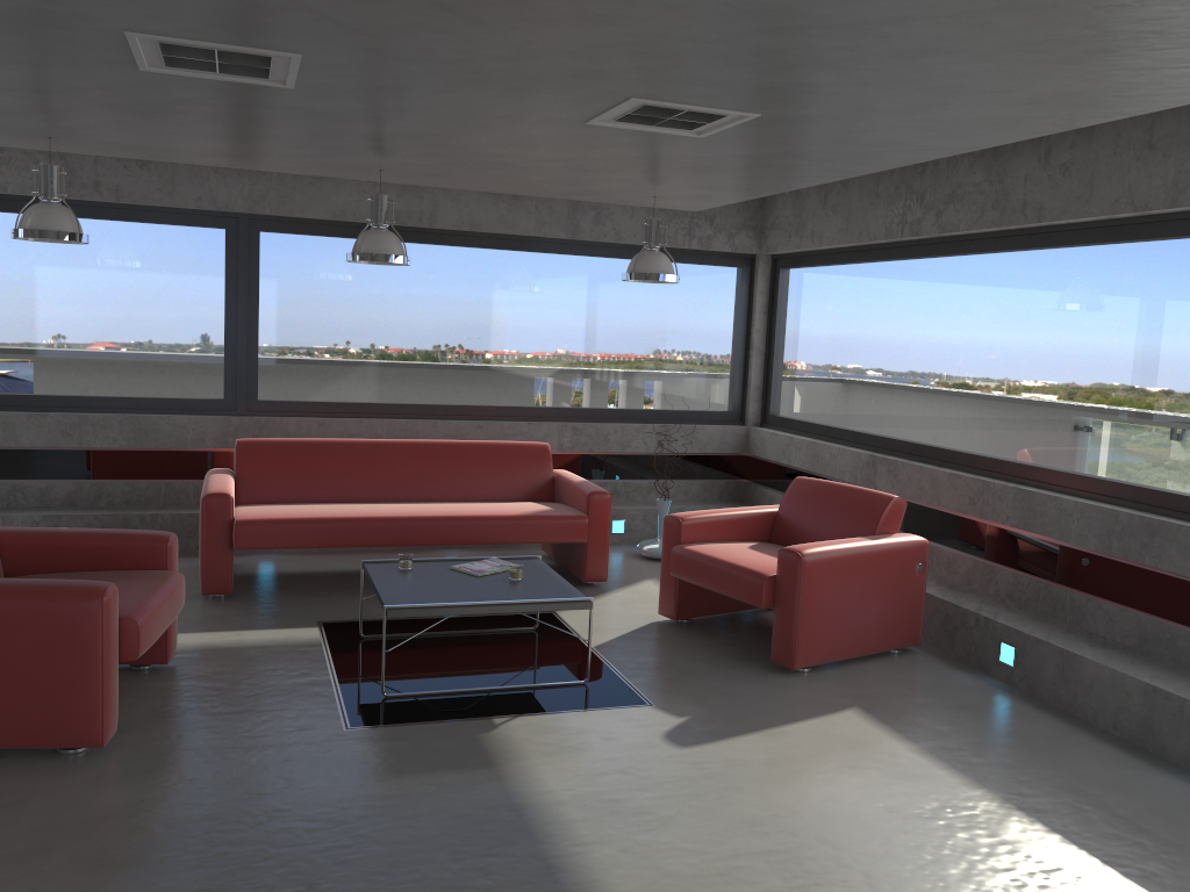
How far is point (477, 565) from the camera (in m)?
5.598
